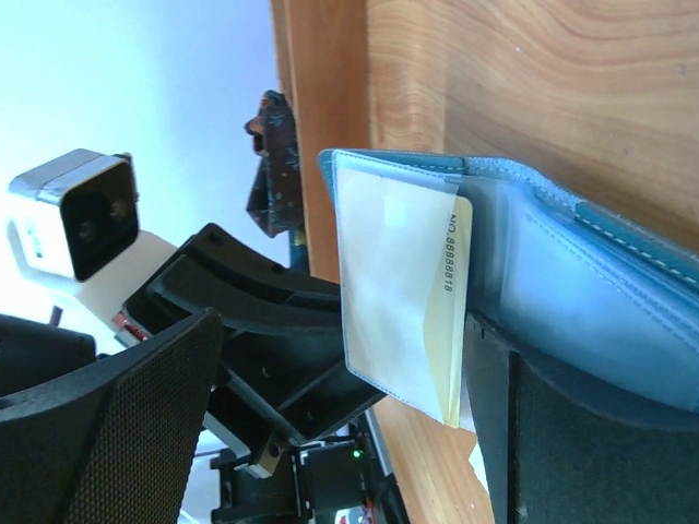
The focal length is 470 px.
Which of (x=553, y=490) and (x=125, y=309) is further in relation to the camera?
(x=125, y=309)

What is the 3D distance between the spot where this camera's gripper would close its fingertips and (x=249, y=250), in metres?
0.08

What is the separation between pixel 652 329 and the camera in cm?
7.7

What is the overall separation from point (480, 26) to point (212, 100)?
0.52 meters

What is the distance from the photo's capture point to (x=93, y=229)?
18.3 centimetres

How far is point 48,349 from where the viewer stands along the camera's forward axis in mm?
220

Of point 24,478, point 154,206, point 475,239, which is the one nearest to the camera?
point 24,478

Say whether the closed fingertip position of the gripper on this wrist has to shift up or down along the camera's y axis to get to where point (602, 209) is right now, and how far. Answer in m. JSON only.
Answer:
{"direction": "up", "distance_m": 0.029}

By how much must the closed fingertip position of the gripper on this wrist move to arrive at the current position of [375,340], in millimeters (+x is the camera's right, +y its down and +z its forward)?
(12, 9, 19)

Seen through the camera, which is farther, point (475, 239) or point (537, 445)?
point (475, 239)

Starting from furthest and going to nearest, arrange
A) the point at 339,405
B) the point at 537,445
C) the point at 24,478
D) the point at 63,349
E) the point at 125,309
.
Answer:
the point at 63,349, the point at 339,405, the point at 125,309, the point at 537,445, the point at 24,478

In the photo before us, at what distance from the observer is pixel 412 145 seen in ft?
0.76

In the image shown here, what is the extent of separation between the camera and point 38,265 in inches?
7.05

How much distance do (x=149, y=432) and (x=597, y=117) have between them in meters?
0.12

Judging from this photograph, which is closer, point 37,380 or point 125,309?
point 125,309

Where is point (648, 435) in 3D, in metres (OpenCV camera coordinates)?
(0.035, 0.020, 0.053)

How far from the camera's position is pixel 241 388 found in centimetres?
19.7

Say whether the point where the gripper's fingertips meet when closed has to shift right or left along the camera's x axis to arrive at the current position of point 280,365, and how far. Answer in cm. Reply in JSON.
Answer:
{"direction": "left", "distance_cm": 2.6}

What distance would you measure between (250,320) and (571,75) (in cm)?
13.6

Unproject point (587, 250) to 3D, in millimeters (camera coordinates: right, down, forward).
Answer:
(47, -2, 91)

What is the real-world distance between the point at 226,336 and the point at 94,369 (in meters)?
0.10

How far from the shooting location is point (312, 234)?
349mm

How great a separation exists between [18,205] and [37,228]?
10 millimetres

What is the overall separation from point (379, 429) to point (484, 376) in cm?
35.9

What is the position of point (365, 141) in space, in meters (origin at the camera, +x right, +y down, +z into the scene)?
(0.011, -0.083, 0.323)

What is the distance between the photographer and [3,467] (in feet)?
0.20

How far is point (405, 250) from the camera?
14.2 cm
